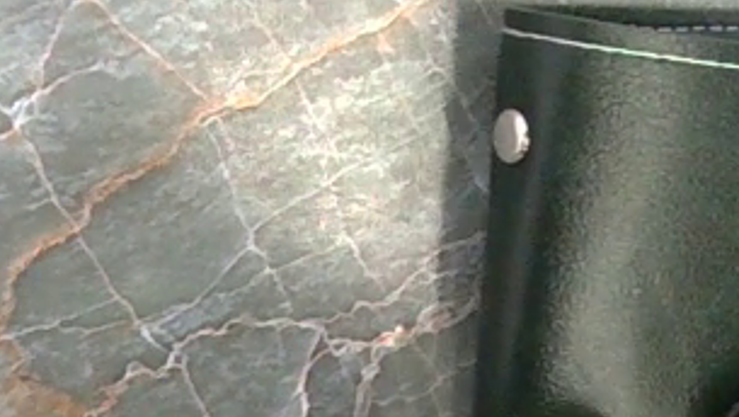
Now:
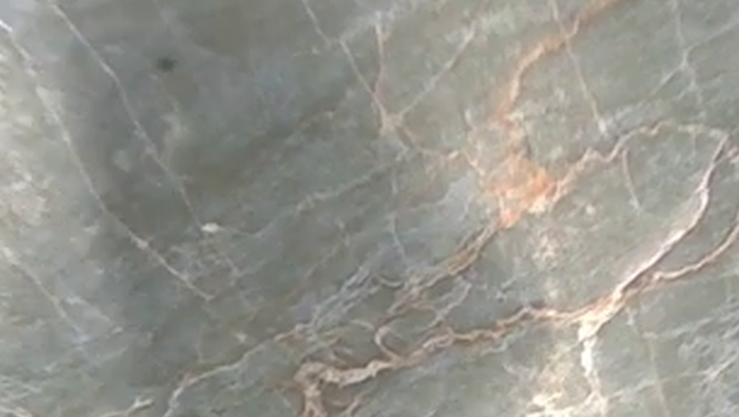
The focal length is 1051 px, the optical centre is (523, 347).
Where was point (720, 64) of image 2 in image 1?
[301, 241]
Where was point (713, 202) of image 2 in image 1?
[316, 407]
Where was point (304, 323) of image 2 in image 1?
out of view
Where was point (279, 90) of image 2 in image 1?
out of view
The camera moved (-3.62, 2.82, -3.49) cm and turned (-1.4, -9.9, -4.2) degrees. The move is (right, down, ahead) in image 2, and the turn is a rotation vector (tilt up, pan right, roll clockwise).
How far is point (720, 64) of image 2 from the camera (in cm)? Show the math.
Same point in image 1: (301, 241)
Lens distortion: small
Corrected for the turn = (301, 241) rotated by (1.4, 9.9, 4.2) degrees = (494, 208)
Disparity in x = 494 − 720 = -226 px
Pixels from centre = 494 − 523 = -29 px
Depth = (focal length × move right − pixels from centre × move ahead) / disparity = (1051 × (-3.62) − (-29) × (-3.49)) / (-226) = (-3804.62 − 101.21) / (-226) = -3905.83 / (-226) = 17.3 cm
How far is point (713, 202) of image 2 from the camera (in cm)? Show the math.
Same point in image 1: (316, 407)
Lens distortion: small
Corrected for the turn = (316, 407) rotated by (1.4, 9.9, 4.2) degrees = (497, 372)
Disparity in x = 497 − 713 = -216 px
Pixels from centre = 497 − 523 = -26 px
Depth = (focal length × move right − pixels from centre × move ahead) / disparity = (1051 × (-3.62) − (-26) × (-3.49)) / (-216) = (-3804.62 − 90.74) / (-216) = -3895.36 / (-216) = 18.0 cm
